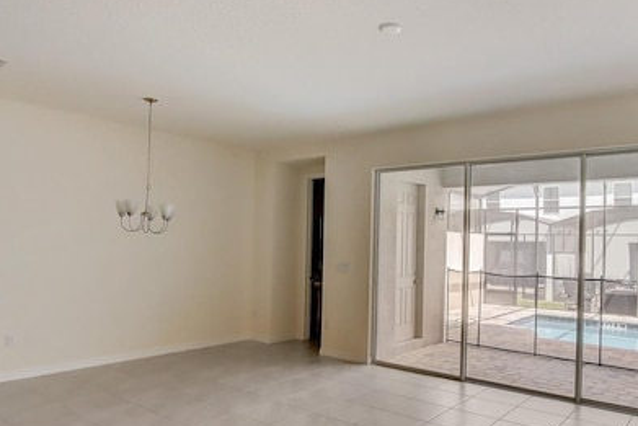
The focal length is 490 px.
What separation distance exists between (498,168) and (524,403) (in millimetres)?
2341

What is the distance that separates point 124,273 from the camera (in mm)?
6033

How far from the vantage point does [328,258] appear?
21.4 feet

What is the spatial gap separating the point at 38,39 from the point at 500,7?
301cm

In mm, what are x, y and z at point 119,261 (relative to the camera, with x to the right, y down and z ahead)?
(-2294, 584, 6000)

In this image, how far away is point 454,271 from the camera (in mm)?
5464

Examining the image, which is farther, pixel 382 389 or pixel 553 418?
pixel 382 389

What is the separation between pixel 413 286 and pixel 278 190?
2418 mm

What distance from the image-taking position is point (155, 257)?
632 cm

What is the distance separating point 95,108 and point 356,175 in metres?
2.94

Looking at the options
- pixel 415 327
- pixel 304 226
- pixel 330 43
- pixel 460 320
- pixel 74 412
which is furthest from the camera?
pixel 304 226

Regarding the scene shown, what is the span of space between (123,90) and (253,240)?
10.7 feet

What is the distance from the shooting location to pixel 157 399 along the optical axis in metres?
4.53

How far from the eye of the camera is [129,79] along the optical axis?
14.2 ft

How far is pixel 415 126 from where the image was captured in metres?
5.58

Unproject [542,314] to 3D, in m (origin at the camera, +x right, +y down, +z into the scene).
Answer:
(2.24, 1.01, 4.70)

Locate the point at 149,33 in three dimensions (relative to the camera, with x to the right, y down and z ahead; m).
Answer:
(-1.08, -1.16, 3.38)

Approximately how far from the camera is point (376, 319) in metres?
5.97

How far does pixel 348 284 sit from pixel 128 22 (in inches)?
156

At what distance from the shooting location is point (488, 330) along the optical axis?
5.20 m

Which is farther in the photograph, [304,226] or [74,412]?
[304,226]

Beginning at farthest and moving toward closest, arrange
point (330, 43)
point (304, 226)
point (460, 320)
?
point (304, 226) > point (460, 320) > point (330, 43)

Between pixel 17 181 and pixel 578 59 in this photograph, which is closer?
pixel 578 59
